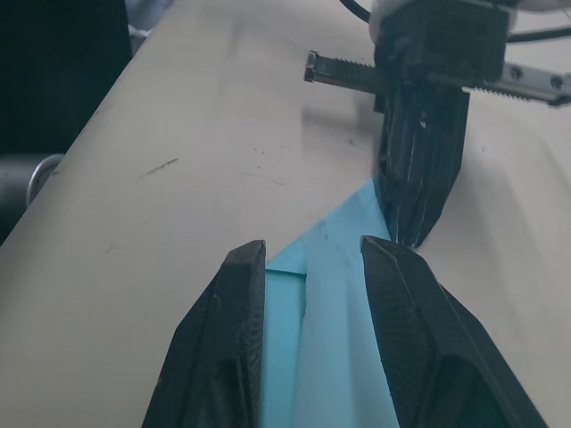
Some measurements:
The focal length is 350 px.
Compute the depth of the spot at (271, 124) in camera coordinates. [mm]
183
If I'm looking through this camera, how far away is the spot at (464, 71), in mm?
138
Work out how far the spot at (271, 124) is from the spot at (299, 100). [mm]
28
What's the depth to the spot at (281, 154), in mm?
173
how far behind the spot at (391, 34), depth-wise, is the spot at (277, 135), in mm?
26
